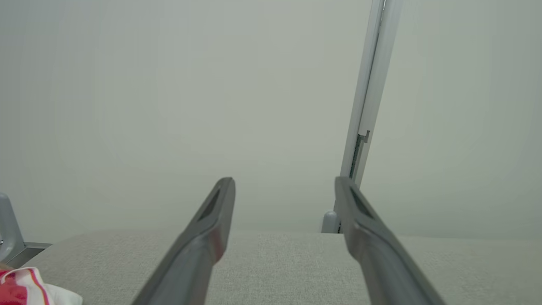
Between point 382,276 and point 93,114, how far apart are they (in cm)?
78.4

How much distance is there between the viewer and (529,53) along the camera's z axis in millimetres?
601

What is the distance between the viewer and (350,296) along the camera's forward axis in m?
0.30

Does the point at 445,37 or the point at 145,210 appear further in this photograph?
the point at 145,210

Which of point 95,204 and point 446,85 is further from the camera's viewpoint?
point 95,204

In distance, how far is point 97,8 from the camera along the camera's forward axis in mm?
599

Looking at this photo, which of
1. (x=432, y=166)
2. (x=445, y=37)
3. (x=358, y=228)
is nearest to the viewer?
(x=358, y=228)

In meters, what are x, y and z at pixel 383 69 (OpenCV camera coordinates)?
(0.283, -0.210, 0.627)

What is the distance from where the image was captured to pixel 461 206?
0.74 m

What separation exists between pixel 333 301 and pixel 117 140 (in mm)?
658

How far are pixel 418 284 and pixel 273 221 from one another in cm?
74.0

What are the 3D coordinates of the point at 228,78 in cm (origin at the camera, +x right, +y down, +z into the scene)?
(-10.3, -18.3, 64.9)

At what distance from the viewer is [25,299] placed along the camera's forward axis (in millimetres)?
239

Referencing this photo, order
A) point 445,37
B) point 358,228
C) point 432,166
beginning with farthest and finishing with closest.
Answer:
point 432,166
point 445,37
point 358,228

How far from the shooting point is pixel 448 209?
74.4 centimetres

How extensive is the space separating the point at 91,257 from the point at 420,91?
30.10 inches

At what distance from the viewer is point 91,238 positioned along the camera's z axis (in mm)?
420

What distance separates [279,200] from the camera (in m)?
0.75

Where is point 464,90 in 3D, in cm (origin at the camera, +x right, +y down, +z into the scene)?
(51.2, -16.6, 63.5)

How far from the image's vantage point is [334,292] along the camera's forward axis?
0.31 m

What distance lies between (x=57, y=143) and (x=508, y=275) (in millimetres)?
1018

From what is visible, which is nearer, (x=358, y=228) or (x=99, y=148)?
(x=358, y=228)

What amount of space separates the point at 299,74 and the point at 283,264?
461mm
